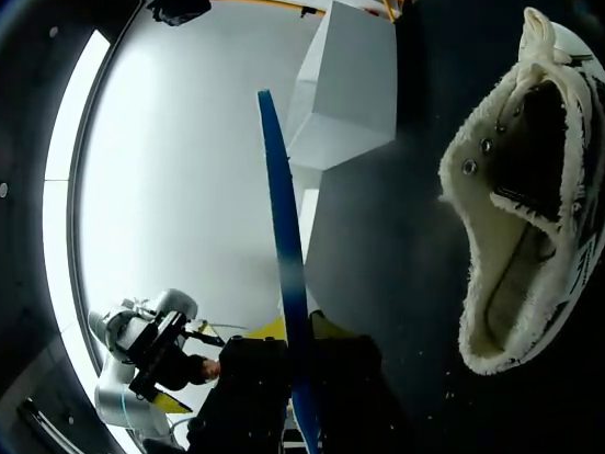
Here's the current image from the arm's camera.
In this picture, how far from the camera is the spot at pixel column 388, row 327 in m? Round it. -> 0.28
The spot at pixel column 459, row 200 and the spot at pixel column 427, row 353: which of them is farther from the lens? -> spot at pixel column 427, row 353
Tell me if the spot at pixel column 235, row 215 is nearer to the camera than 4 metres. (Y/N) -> Y.
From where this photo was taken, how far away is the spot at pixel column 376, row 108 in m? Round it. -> 0.32
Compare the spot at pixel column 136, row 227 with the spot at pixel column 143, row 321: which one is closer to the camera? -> spot at pixel column 143, row 321
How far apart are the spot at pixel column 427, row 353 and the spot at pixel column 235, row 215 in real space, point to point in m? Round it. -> 1.47
